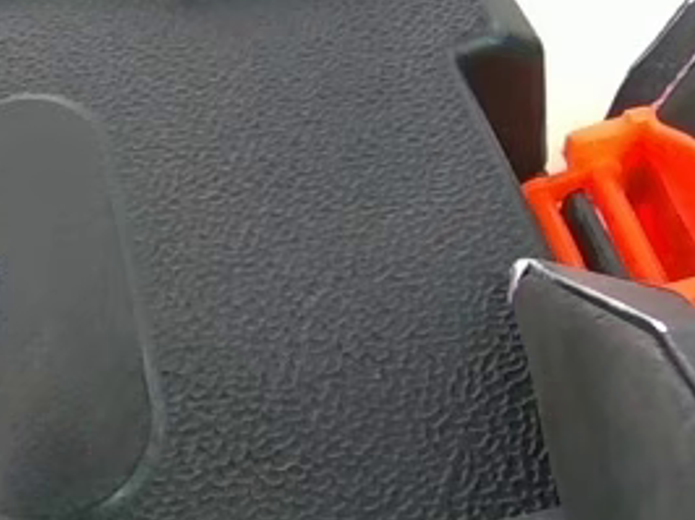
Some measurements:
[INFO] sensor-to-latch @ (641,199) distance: 0.134 m
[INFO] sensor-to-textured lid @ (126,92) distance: 0.131 m
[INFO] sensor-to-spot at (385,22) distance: 0.135 m
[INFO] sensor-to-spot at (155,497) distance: 0.102 m
